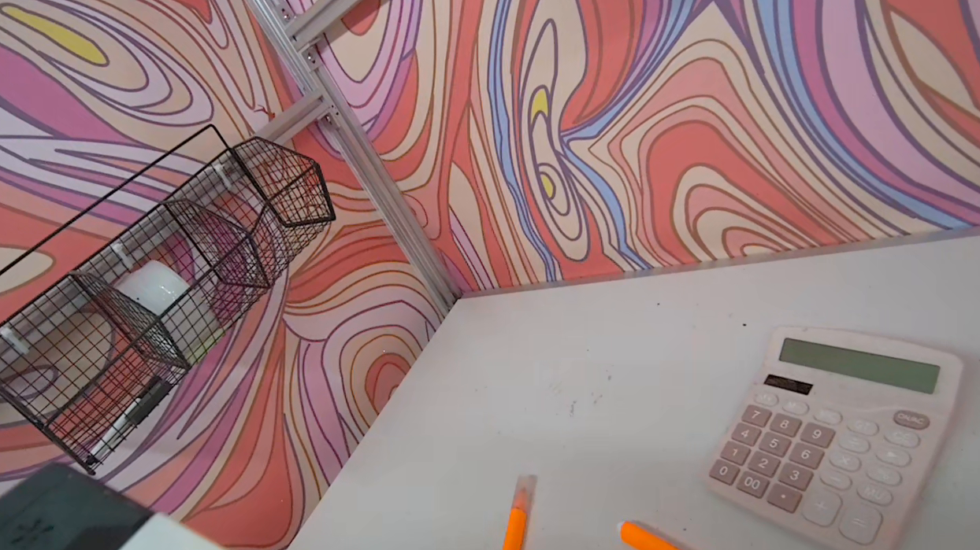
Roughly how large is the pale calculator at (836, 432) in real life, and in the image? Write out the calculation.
Real size ~ 14.8 cm
Edge pixels: (792, 529), (881, 337)
Size in pixels = sqrt((881 - 792)**2 + (529 - 337)**2) = 212 px
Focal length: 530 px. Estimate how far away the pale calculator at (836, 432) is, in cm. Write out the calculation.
Distance from the camera = focal length * real size / size in pixels = 530 * 14.8 / 212 = 37.0 cm
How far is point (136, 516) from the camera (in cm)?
9.7
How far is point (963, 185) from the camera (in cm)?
47.2
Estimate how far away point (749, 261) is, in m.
0.597
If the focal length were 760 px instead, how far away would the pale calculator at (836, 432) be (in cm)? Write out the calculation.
Distance from the camera = focal length * real size / size in pixels = 760 * 14.8 / 212 = 53.1 cm
